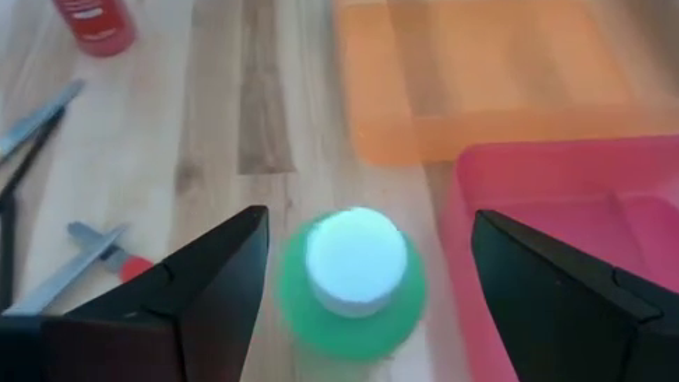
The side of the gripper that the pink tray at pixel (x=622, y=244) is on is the right.
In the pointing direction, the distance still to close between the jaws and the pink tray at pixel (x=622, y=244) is 0.162 meters.
